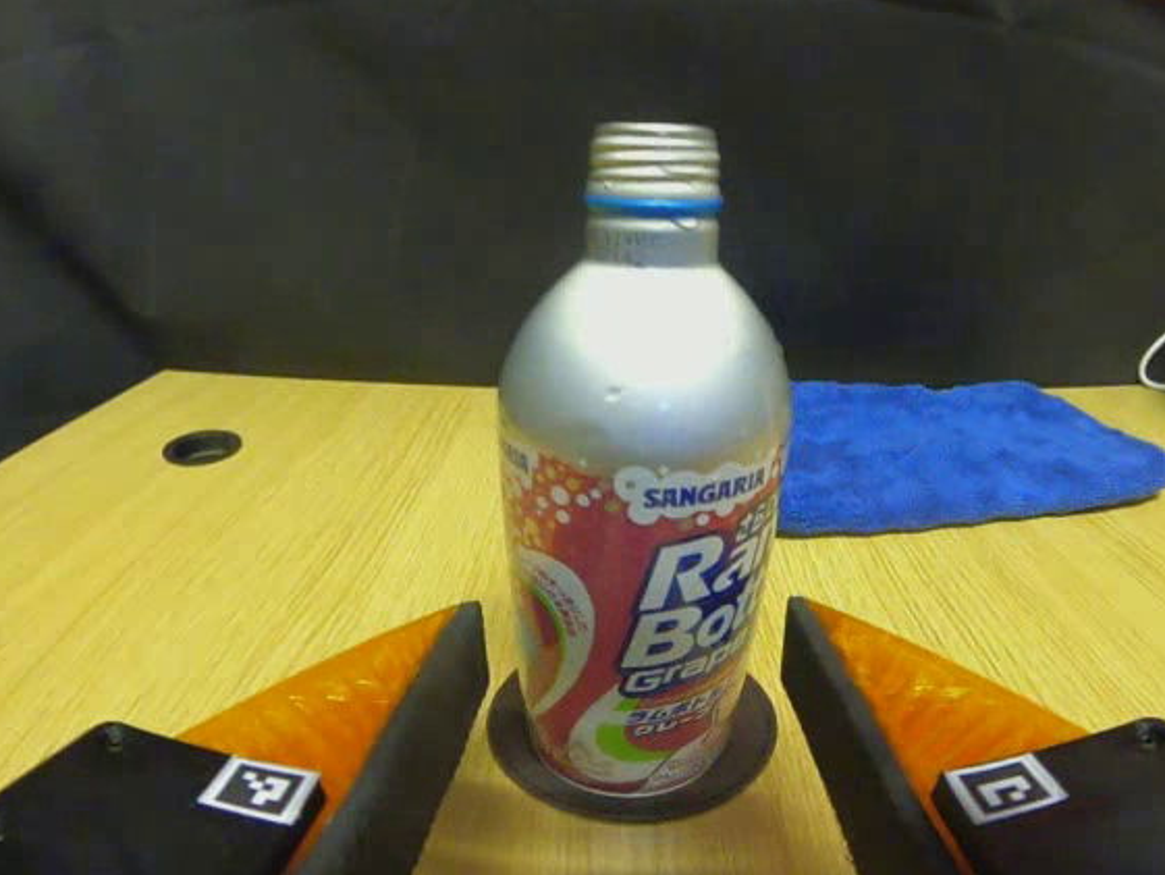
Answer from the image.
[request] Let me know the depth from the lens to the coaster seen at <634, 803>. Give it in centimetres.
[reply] 14.8cm
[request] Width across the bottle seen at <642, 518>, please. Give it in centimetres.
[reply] 5.1cm
